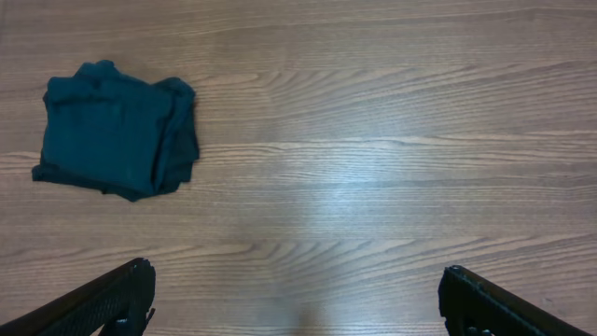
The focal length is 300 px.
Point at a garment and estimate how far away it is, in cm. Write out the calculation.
Pixel: (121, 149)
Endpoints: (47, 115), (198, 147)
Span in pixels = √((198 - 47)² + (147 - 115)²) = 154 px
True span ≈ 21.7 cm
Depth = focal length × true span / span in pixels = 300 × 21.7 / 154 = 42.3 cm
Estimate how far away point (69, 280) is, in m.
0.47
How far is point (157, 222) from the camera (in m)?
0.48
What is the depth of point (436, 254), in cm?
46.2
